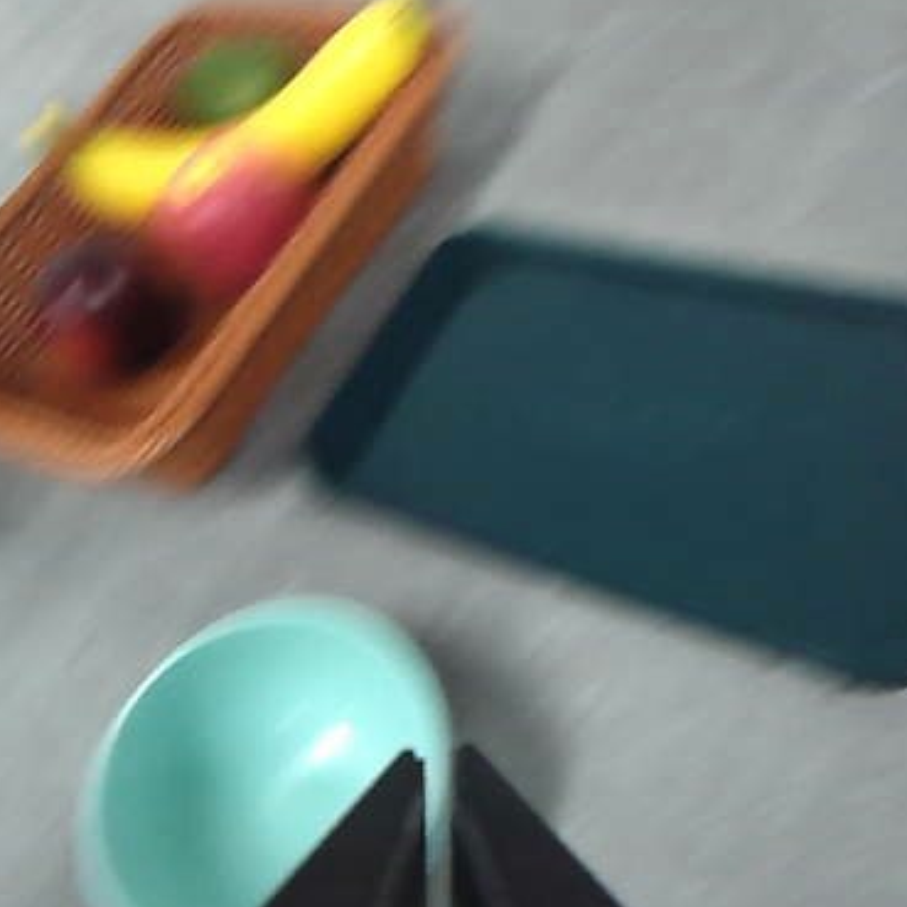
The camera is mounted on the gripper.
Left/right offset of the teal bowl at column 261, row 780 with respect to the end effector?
2.4 inches to the left
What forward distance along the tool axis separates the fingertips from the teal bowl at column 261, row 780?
9.2 inches
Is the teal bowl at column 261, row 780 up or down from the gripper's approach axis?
down
